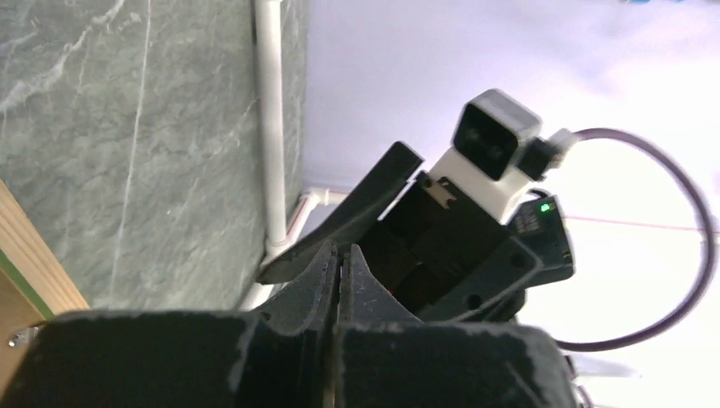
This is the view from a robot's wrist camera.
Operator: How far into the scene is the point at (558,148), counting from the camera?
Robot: Around 0.209 m.
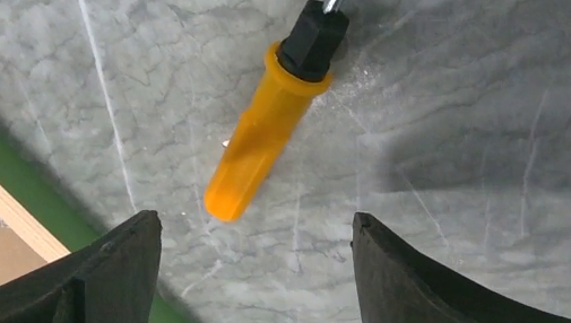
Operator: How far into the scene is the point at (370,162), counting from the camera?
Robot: Around 0.154 m.
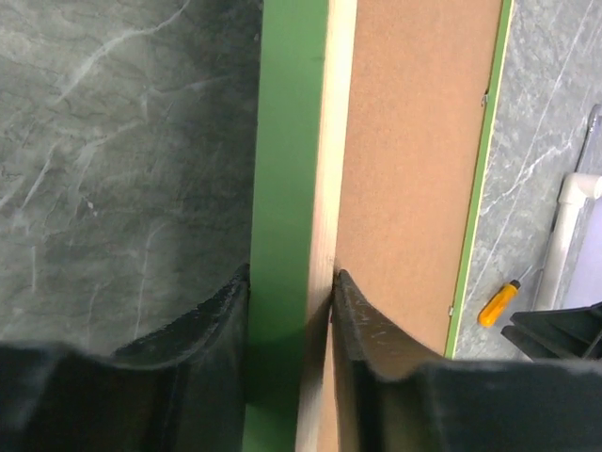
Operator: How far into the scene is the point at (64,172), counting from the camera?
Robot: Around 0.172 m.
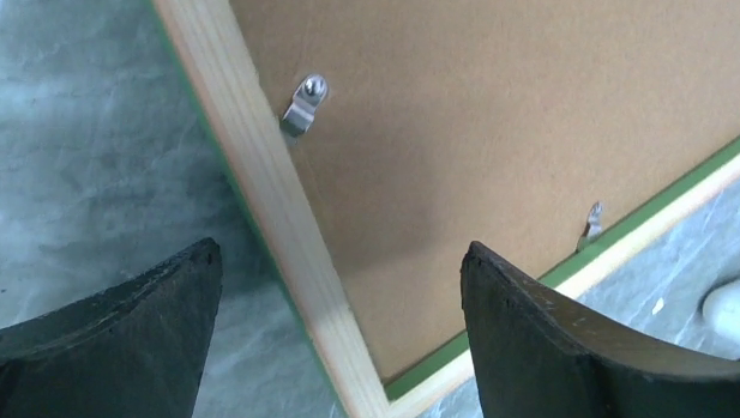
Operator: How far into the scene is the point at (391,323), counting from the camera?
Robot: Around 0.186 m.
